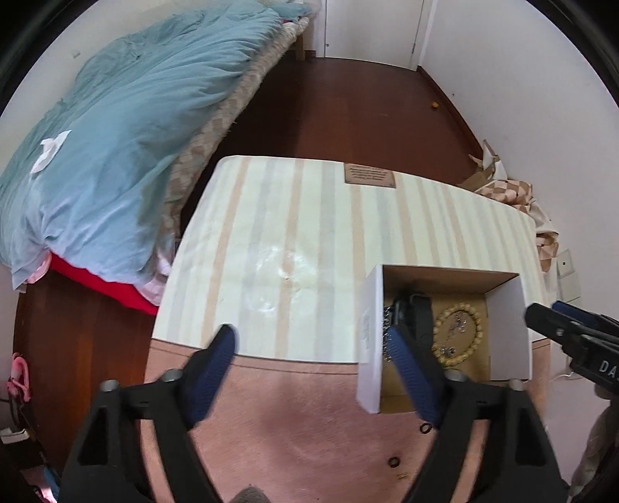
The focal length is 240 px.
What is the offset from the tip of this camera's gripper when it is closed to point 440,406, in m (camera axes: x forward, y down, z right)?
(-0.071, 0.013, 0.043)

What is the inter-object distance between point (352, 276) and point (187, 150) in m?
0.357

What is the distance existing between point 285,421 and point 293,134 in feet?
3.711

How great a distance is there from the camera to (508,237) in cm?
28.6

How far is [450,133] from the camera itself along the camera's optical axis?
109.9cm

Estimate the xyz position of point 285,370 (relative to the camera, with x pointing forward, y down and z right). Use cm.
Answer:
(22.0, 10.8, -2.5)

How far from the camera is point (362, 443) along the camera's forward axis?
18.7 cm

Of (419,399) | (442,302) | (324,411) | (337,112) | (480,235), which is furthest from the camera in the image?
(337,112)

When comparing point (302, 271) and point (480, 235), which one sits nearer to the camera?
point (302, 271)

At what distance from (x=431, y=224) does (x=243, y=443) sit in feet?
1.147

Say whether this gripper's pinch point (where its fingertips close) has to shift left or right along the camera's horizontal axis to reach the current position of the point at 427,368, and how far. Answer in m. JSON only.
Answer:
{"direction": "right", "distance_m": 0.045}

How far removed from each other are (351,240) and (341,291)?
6.4 cm

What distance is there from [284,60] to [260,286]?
2176mm

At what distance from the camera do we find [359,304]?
9.72 inches

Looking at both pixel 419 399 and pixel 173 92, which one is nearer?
pixel 419 399

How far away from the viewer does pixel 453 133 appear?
110.2 centimetres

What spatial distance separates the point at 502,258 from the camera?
0.271 metres

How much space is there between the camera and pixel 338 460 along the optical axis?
0.179 meters

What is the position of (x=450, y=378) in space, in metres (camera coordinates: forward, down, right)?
(0.069, 0.043, 0.051)

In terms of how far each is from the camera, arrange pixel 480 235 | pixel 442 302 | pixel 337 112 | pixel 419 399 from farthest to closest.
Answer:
pixel 337 112, pixel 480 235, pixel 442 302, pixel 419 399

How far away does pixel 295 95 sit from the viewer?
119.0 centimetres

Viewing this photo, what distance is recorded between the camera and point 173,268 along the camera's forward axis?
0.261m

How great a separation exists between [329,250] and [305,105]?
1.240 m

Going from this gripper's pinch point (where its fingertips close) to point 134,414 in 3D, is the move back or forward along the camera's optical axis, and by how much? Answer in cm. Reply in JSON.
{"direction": "back", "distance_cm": 7.8}

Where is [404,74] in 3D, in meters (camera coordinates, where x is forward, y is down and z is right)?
(1.461, -1.641, 0.809)

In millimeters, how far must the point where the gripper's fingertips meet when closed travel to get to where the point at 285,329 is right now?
115
